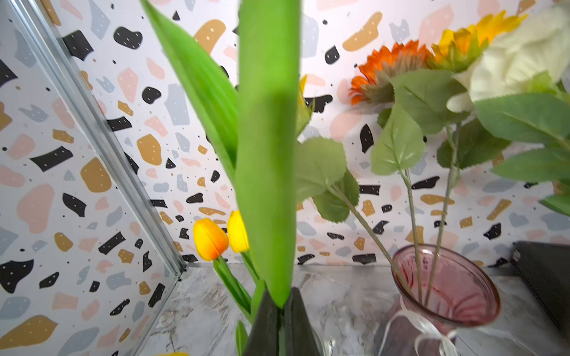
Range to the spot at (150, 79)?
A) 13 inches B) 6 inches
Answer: A
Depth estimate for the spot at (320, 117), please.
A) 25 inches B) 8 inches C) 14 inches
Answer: C
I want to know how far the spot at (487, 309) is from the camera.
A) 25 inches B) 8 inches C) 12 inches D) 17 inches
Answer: B
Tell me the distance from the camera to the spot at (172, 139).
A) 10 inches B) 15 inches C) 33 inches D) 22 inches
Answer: B
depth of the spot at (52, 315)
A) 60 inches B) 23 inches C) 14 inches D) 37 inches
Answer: C
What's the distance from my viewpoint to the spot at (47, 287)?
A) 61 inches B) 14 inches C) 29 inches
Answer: B
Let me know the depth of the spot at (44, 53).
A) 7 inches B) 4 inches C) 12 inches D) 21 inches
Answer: C
